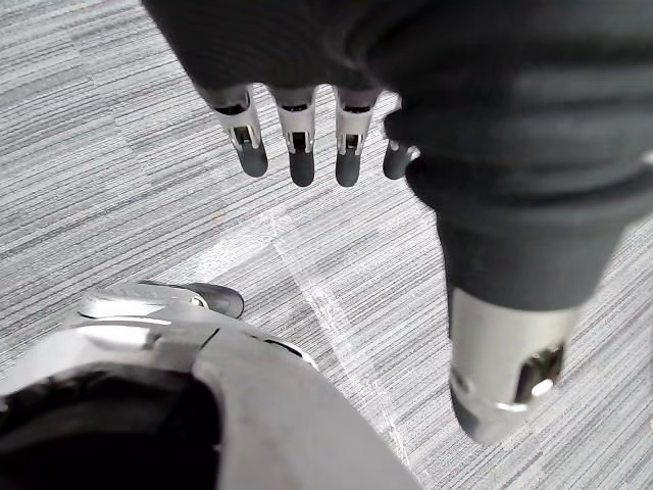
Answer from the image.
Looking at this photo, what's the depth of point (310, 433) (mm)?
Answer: 132 millimetres
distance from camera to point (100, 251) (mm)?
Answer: 499 millimetres
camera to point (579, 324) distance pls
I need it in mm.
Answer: 745 millimetres
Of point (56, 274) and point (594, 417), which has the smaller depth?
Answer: Point (56, 274)
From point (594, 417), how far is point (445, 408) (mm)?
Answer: 426 millimetres
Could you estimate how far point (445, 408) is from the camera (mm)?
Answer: 639 millimetres
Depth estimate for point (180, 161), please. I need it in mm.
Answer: 531 millimetres
